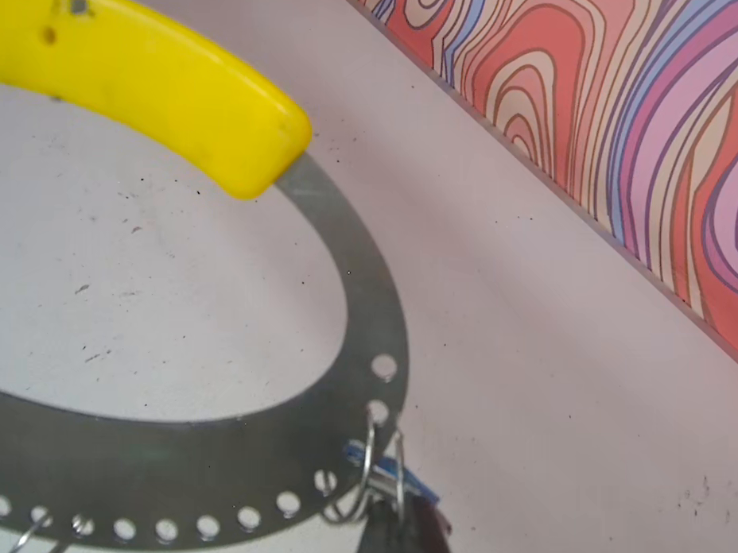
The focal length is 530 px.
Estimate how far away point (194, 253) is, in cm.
47.2
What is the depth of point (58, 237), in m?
0.444
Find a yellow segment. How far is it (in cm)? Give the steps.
Location: (44, 34)
Edges: (84, 106), (130, 1)
Apparent size = sqrt((130 - 84)^2 + (106 - 1)^2) = 115 px
Real size: about 1.7 cm
Depth = focal length * real size / apparent size = 530 * 1.7 / 115 = 7.8 cm
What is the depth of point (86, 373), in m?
0.394
